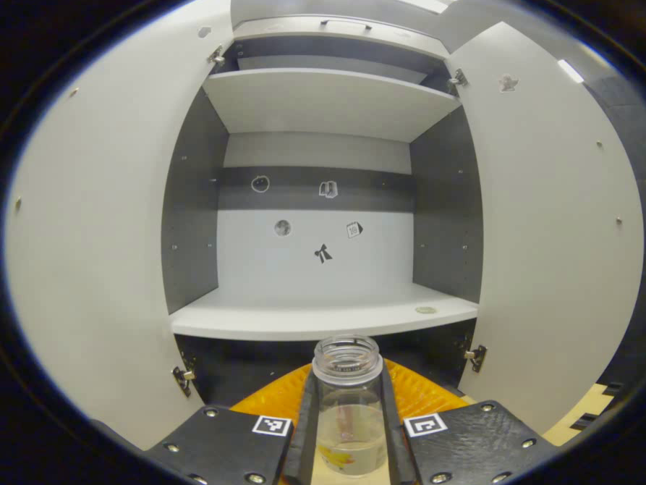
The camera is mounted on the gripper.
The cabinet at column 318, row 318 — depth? 31.7 centimeters
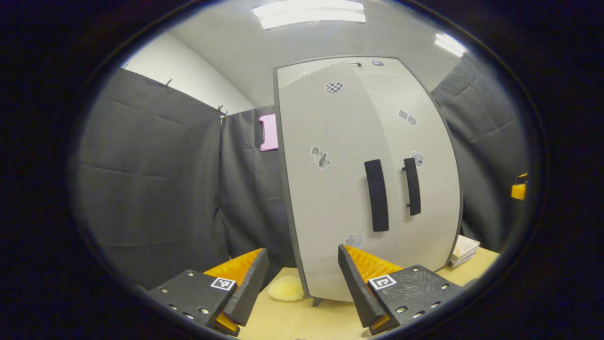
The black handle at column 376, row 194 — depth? 29.0 centimeters
